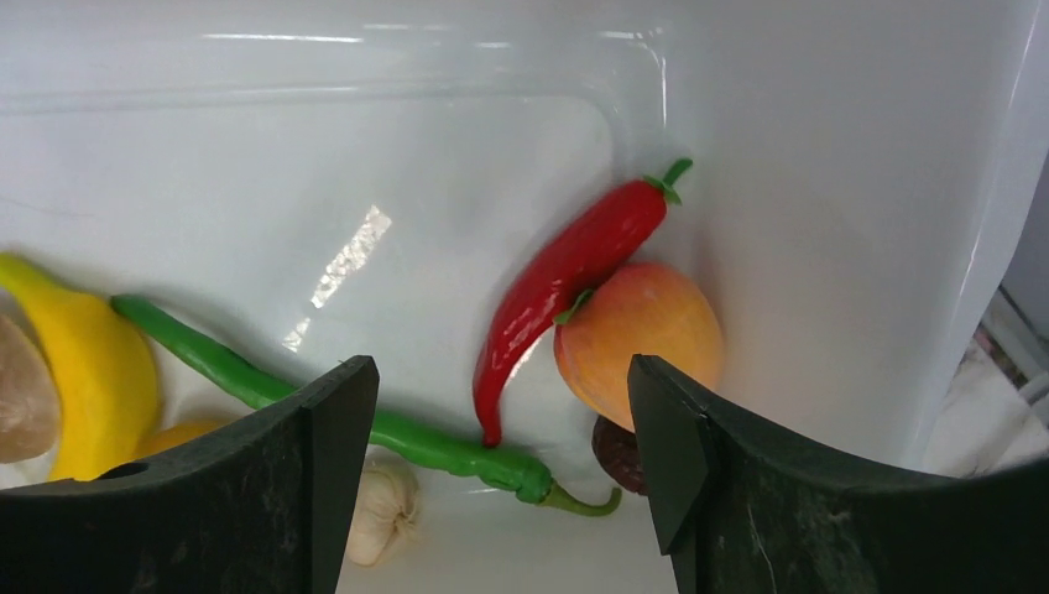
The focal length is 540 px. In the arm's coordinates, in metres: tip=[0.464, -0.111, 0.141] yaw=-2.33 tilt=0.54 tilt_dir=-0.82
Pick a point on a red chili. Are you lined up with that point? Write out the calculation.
Red chili: pixel (569, 266)
Where the gripper would land: (502, 257)
Offset right in the picture: about 0.030 m
Offset up in the picture: about 0.001 m
Picture right, in the arm's axes = (cos(yaw), sin(yaw)) = (cos(-2.33), sin(-2.33)) = (-0.688, -0.725)
Picture up, in the arm's axes = (-sin(yaw), cos(yaw)) = (0.725, -0.688)
Move = offset right * picture right + offset up * picture up = 0.030 * (-0.688, -0.725) + 0.001 * (0.725, -0.688) = (-0.020, -0.022) m
Target = tip + move = (0.464, -0.111) + (-0.020, -0.022) = (0.444, -0.133) m
Distance to move = sqrt((-0.020)^2 + (-0.022)^2) = 0.030 m
Lined up (within 0.02 m)? 0.030 >= 0.02, so no
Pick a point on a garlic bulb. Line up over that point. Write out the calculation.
Garlic bulb: pixel (381, 494)
Where the gripper would land: (502, 257)
Offset right in the picture: about -0.064 m
Offset up in the picture: about -0.116 m
Picture right, in the arm's axes = (cos(yaw), sin(yaw)) = (cos(-2.33), sin(-2.33)) = (-0.688, -0.725)
Picture up, in the arm's axes = (-sin(yaw), cos(yaw)) = (0.725, -0.688)
Move = offset right * picture right + offset up * picture up = -0.064 * (-0.688, -0.725) + (-0.116) * (0.725, -0.688) = (-0.040, 0.126) m
Target = tip + move = (0.464, -0.111) + (-0.040, 0.126) = (0.424, 0.015) m
Distance to move = sqrt((-0.040)^2 + 0.126^2) = 0.132 m
Lined up before the move (within 0.02 m)? 0.132 >= 0.02, so no
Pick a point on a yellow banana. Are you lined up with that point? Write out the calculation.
Yellow banana: pixel (93, 371)
Where the gripper would land: (502, 257)
Offset right in the picture: about -0.184 m
Offset up in the picture: about -0.041 m
Picture right, in the arm's axes = (cos(yaw), sin(yaw)) = (cos(-2.33), sin(-2.33)) = (-0.688, -0.725)
Picture up, in the arm's axes = (-sin(yaw), cos(yaw)) = (0.725, -0.688)
Move = offset right * picture right + offset up * picture up = -0.184 * (-0.688, -0.725) + (-0.041) * (0.725, -0.688) = (0.097, 0.162) m
Target = tip + move = (0.464, -0.111) + (0.097, 0.162) = (0.561, 0.051) m
Distance to move = sqrt(0.097^2 + 0.162^2) = 0.189 m
Lined up (within 0.02 m)? 0.189 >= 0.02, so no
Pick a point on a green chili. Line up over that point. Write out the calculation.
Green chili: pixel (424, 443)
Where the gripper would land: (502, 257)
Offset right in the picture: about -0.041 m
Offset up in the picture: about -0.093 m
Picture right, in the arm's axes = (cos(yaw), sin(yaw)) = (cos(-2.33), sin(-2.33)) = (-0.688, -0.725)
Picture up, in the arm's axes = (-sin(yaw), cos(yaw)) = (0.725, -0.688)
Move = offset right * picture right + offset up * picture up = -0.041 * (-0.688, -0.725) + (-0.093) * (0.725, -0.688) = (-0.039, 0.094) m
Target = tip + move = (0.464, -0.111) + (-0.039, 0.094) = (0.425, -0.017) m
Distance to move = sqrt((-0.039)^2 + 0.094^2) = 0.102 m
Lined up before the move (within 0.02 m)? 0.102 >= 0.02, so no
